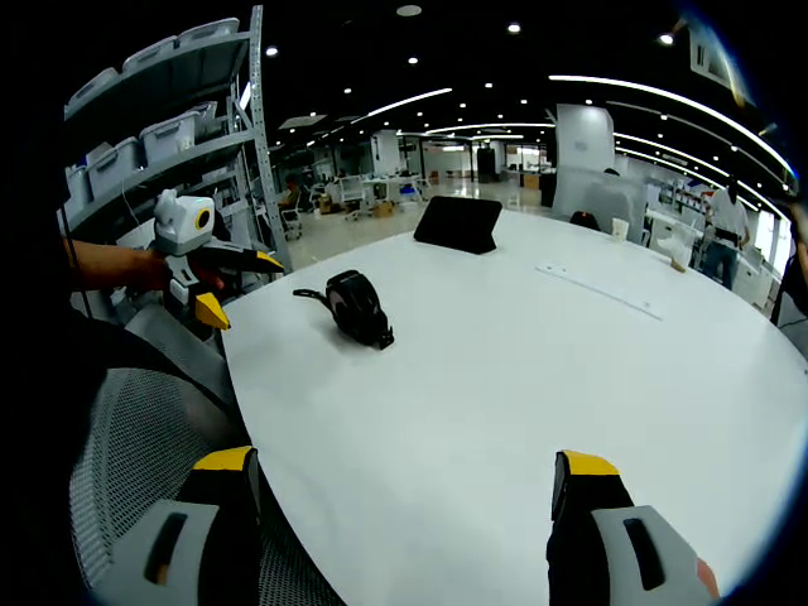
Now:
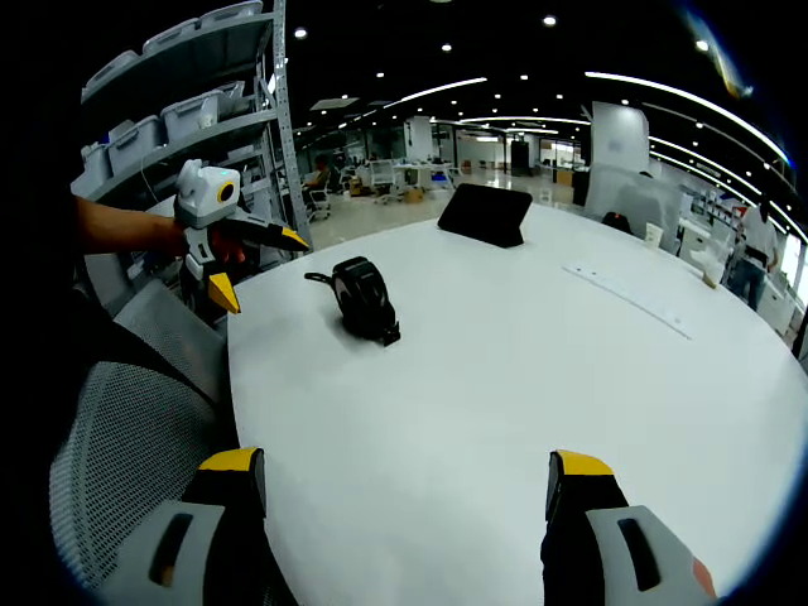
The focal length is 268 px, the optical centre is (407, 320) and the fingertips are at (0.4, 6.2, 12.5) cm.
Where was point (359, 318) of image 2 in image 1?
[355, 326]
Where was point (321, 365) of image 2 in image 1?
[322, 371]
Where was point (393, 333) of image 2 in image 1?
[387, 338]
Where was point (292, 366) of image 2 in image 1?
[293, 374]
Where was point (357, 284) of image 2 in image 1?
[352, 295]
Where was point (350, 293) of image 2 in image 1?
[346, 303]
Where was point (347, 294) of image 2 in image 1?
[343, 305]
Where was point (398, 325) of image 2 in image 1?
[391, 330]
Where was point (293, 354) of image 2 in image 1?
[293, 363]
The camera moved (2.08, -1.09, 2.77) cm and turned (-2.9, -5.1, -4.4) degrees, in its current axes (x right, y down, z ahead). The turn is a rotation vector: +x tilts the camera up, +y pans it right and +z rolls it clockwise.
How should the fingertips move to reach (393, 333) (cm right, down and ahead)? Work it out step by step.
In image 1: (387, 338)
Lens distortion: small
Corrected for the turn = (387, 338) rotated by (2.9, 5.1, 4.4) degrees = (410, 324)
Parallax in x = 410 - 393 = 17 px
Pixels from centre = 410 - 407 = 3 px
Depth = (focal length × move right - pixels from centre × move ahead) / parallax = (268 × 2.08 - 3 × 2.77) / 17 = (557.44 - 8.31) / 17 = 549.13 / 17 = 32.3 cm
Right of the camera = (x - centre x) × depth / focal length = (393 - 407) × 32.3 / 268 = -1.7 cm
Down from the camera = (y - centre y) × depth / focal length = (333 - 320) × 32.3 / 268 = 1.6 cm
Offset = (right, down, depth) - fingertips = (-1.7, 1.6, 32.3) - (0.4, 6.2, 12.5) = (-2.1, -4.6, 19.8) cm
Is that point where the fingertips would close? no
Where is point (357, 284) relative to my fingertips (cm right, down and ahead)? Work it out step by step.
In image 1: (352, 295)
Lens distortion: small
Corrected for the turn = (352, 295) rotated by (2.9, 5.1, 4.4) degrees = (379, 278)
Parallax in x = 379 - 357 = 22 px
Pixels from centre = 379 - 407 = -28 px
Depth = (focal length × move right - pixels from centre × move ahead) / parallax = (268 × 2.08 - (-28) × 2.77) / 22 = (557.44 - (-77.56)) / 22 = 635 / 22 = 28.9 cm
Right of the camera = (x - centre x) × depth / focal length = (357 - 407) × 28.9 / 268 = -5.4 cm
Down from the camera = (y - centre y) × depth / focal length = (284 - 320) × 28.9 / 268 = -3.9 cm
Offset = (right, down, depth) - fingertips = (-5.4, -3.9, 28.9) - (0.4, 6.2, 12.5) = (-5.8, -10.1, 16.4) cm
Is that point where the fingertips would close? no
